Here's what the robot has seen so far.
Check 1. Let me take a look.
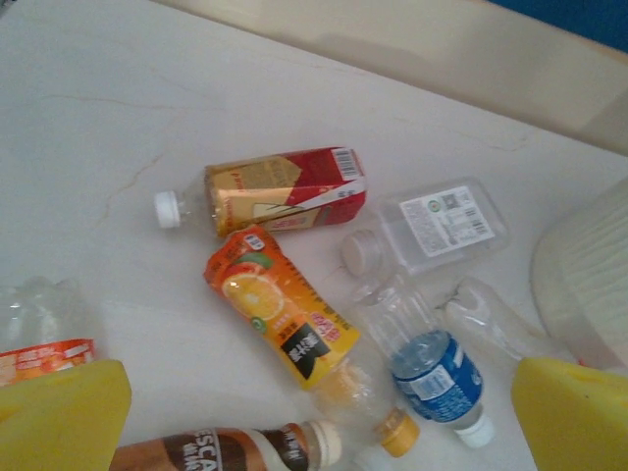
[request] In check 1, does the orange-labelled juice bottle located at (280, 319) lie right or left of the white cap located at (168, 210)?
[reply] right
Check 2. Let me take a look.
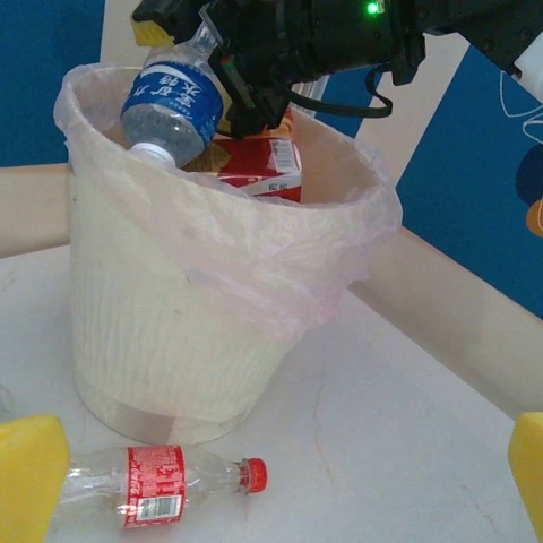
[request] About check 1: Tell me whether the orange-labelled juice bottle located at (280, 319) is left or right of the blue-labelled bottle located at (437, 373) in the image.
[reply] left
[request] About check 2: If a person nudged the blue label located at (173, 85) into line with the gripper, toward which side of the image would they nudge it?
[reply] right
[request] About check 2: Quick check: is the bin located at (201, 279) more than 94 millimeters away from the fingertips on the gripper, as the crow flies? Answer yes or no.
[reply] Yes.
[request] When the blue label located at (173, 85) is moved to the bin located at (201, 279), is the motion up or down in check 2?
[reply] down
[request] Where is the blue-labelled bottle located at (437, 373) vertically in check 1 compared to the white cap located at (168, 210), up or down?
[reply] down
